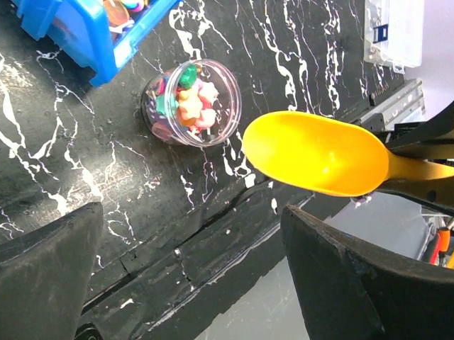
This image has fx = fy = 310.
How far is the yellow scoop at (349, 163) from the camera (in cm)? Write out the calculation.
Actual size ≈ 5.9 cm
Endpoints: (342, 195), (359, 127)
Size in the image = √((359 − 342)² + (195 − 127)²) = 70 px
Distance from the camera = focal length × actual size / size in the image = 310 × 5.9 / 70 = 26.1 cm
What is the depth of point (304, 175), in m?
0.246
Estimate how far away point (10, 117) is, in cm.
25.4
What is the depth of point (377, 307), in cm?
7.1
